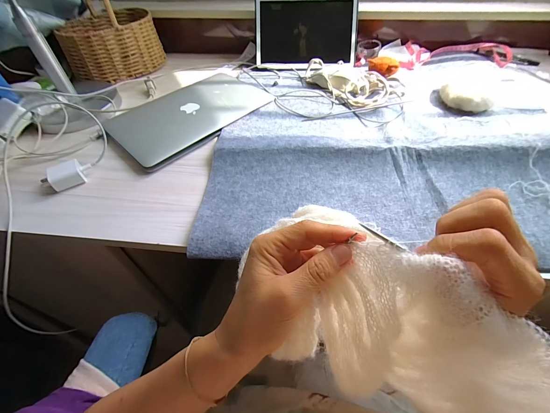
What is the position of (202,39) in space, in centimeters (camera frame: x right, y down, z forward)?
(-22.3, -51.3, 83.4)

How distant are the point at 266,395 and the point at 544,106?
71.6 cm

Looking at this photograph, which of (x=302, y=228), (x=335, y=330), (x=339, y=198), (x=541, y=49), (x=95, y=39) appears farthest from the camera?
(x=541, y=49)

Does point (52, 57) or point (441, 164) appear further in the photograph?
point (52, 57)

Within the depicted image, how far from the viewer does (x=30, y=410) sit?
1.032 ft

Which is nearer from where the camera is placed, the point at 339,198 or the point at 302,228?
the point at 302,228

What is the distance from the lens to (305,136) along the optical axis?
47.2 centimetres

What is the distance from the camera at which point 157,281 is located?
1.799 feet

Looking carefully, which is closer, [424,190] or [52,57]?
[424,190]

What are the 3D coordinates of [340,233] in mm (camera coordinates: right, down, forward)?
(45, 19, 189)

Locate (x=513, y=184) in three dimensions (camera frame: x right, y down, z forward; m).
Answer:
(0.351, -0.033, 0.399)

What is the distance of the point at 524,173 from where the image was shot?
1.343 ft

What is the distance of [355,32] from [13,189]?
2.454 feet

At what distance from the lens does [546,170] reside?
16.01 inches

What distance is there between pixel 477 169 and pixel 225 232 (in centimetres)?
39.1

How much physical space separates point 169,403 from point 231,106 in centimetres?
49.1

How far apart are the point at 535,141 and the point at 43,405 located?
759mm

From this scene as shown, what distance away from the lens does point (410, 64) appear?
64.7cm

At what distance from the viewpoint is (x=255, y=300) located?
0.607 ft

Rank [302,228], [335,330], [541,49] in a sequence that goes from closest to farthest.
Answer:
[302,228], [335,330], [541,49]

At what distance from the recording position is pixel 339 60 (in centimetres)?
64.2

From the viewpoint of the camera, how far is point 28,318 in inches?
29.14

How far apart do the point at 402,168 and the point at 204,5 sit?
0.697 metres
